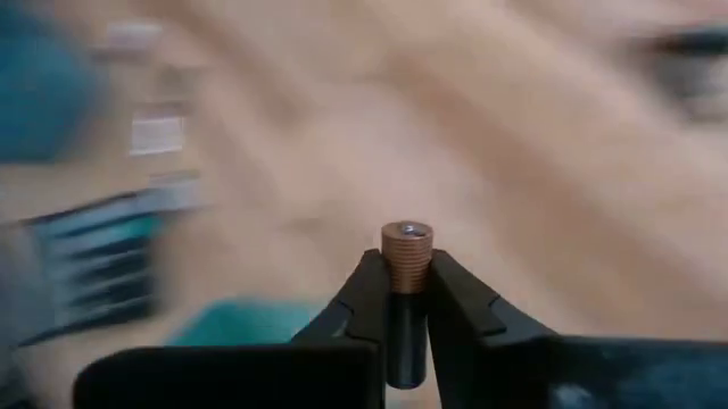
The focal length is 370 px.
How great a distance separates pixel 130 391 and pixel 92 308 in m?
0.396

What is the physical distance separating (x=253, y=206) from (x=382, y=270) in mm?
252

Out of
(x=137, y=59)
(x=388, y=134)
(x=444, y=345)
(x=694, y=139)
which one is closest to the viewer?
(x=444, y=345)

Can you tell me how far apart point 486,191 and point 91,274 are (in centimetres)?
36.7

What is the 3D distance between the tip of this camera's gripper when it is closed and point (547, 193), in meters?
0.155

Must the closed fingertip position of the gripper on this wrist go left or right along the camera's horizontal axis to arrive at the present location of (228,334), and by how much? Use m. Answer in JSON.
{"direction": "left", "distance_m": 0.101}

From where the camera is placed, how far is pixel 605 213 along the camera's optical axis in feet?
0.698

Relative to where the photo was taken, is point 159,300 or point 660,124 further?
point 159,300

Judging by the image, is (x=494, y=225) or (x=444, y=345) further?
(x=494, y=225)

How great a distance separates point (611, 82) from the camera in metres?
0.217

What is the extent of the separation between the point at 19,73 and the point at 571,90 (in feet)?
1.820

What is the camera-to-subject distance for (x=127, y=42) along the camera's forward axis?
0.412 metres

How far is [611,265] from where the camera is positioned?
0.210 metres

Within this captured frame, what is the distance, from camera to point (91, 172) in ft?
1.374

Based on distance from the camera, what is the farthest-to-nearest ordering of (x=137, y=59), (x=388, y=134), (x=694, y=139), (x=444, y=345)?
(x=137, y=59), (x=388, y=134), (x=694, y=139), (x=444, y=345)

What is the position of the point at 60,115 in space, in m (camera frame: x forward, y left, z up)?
(0.362, 0.306, 0.090)

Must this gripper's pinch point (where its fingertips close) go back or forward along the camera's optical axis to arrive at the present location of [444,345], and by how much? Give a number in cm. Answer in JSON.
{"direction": "back", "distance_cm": 3.4}

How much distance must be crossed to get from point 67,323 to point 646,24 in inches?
20.07

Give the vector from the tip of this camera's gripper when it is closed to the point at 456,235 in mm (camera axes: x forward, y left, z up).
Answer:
(138, -47, -1)

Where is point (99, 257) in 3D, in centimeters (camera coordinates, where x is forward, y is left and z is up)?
(35.1, 26.0, -4.9)

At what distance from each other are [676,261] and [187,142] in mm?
390

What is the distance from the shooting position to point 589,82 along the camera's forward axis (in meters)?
0.222

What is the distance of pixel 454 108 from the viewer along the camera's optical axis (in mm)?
255

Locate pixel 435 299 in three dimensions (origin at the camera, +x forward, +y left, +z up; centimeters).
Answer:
(8.4, -1.5, -2.1)

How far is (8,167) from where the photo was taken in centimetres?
49.7

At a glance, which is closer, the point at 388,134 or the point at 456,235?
the point at 456,235

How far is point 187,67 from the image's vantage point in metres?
0.369
